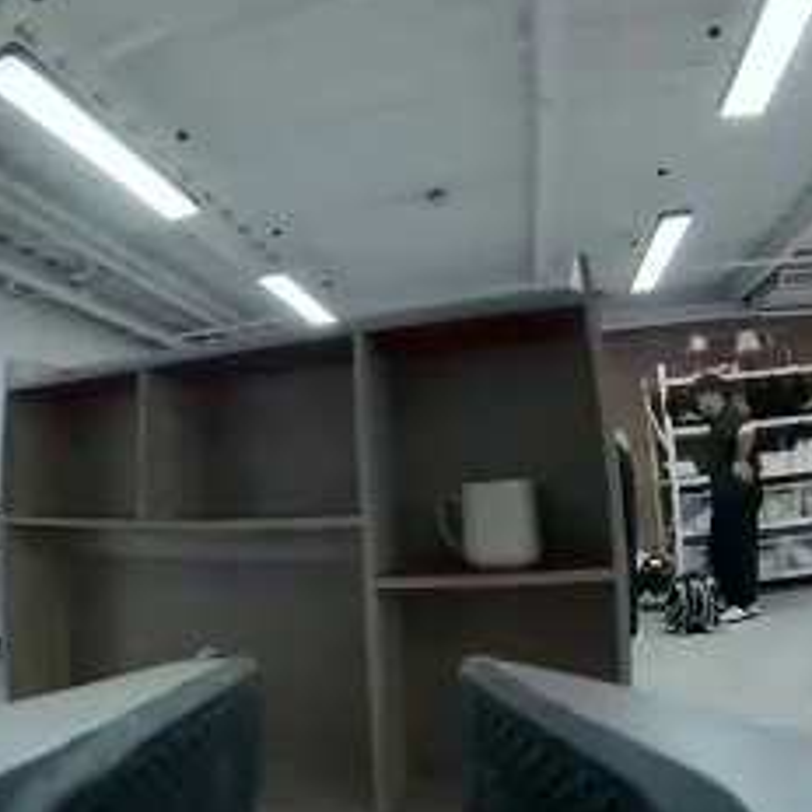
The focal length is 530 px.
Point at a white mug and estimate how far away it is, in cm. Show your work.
Position in the image: (498, 523)
Endpoints: (491, 481), (491, 568)
Size in pixels = 568 - 481 = 87 px
True size ≈ 9.2 cm
Depth = focal length · true size / size in pixels = 530 · 9.2 / 87 = 56.0 cm
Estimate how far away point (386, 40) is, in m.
1.961
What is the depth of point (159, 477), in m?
0.682
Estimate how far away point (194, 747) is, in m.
0.078
